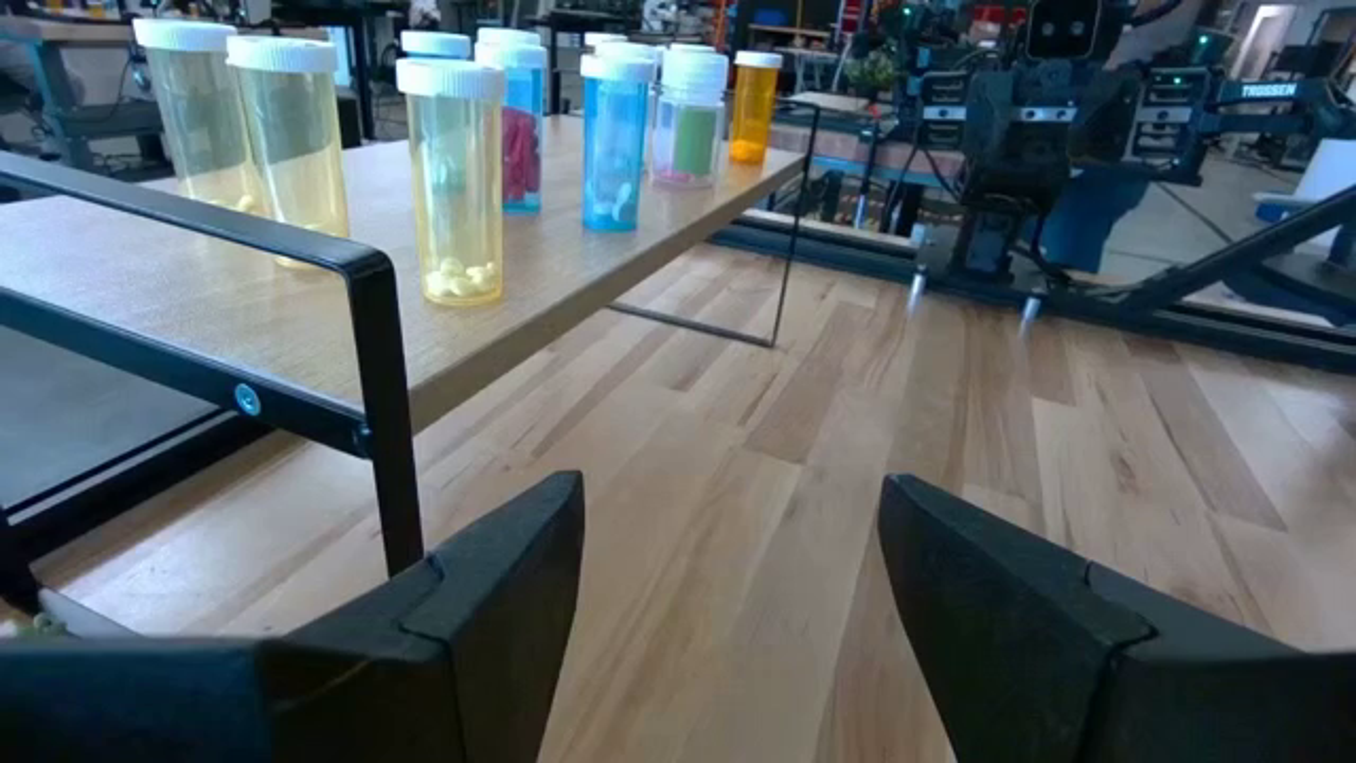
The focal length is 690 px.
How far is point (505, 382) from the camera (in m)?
0.46
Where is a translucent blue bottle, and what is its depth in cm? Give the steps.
Position in the image: (619, 77)
Endpoints: (617, 58), (617, 229)
Apparent size = 229 - 58 = 171 px
Physical size ≈ 6.2 cm
Distance from the camera = focal length * physical size / apparent size = 690 * 6.2 / 171 = 25.0 cm
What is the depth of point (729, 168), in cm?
40.2
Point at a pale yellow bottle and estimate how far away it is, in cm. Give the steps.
Position in the image: (454, 87)
Endpoints: (450, 60), (450, 304)
Apparent size = 304 - 60 = 244 px
Physical size ≈ 6.3 cm
Distance from the camera = focal length * physical size / apparent size = 690 * 6.3 / 244 = 17.8 cm
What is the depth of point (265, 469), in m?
0.35
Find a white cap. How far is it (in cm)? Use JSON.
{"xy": [270, 54], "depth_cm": 17.7}
